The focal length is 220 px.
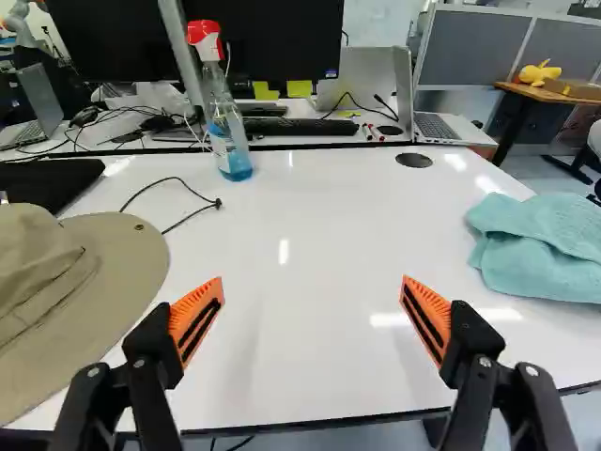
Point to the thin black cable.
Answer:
(195, 194)

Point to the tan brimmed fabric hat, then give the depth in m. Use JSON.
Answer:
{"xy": [122, 263], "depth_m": 0.284}

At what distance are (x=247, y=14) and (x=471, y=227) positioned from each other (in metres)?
0.672

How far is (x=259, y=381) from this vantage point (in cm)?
20.5

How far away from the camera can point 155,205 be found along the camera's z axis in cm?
42.5

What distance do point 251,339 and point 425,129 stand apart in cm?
77.7

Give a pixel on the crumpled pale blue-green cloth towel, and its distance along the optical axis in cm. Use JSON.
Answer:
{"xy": [540, 246], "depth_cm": 28.8}

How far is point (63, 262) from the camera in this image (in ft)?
0.676

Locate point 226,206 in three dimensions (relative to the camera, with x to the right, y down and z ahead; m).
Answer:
(-0.156, -0.052, 0.427)

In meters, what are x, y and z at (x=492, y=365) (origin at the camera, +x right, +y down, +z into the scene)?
(0.085, 0.061, 0.102)

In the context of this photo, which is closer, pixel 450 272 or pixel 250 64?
pixel 450 272

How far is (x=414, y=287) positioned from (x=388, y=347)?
0.106 m

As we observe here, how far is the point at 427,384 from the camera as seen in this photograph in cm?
20.4

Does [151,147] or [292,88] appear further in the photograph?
[292,88]

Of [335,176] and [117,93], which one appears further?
[117,93]

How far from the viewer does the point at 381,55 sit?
2.543ft

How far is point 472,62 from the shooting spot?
6.156 feet

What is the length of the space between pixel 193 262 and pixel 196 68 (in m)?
0.418

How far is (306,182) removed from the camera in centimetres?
49.6

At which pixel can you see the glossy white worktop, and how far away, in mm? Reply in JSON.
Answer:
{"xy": [310, 244], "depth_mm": 345}

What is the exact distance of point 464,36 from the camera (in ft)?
5.758
